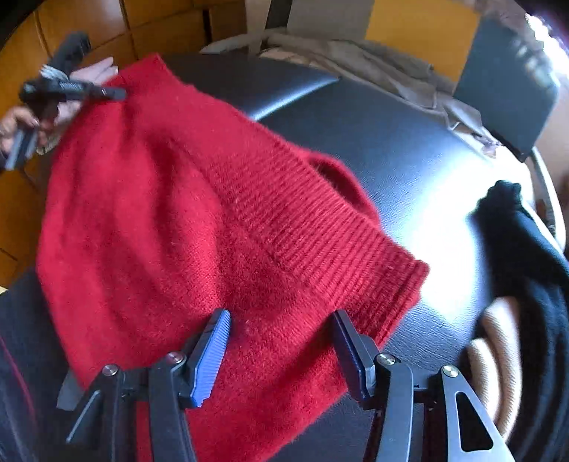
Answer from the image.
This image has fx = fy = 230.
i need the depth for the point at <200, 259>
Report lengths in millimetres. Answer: 124 millimetres from the camera.
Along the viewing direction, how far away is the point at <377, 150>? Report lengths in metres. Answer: Approximately 0.248 metres.
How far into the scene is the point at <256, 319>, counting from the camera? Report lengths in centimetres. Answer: It's 11.0 centimetres away.
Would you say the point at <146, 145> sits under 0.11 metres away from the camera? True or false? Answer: false
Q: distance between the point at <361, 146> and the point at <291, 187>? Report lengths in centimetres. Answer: About 15.4 centimetres apart.
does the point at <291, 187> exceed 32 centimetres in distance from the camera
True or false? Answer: false
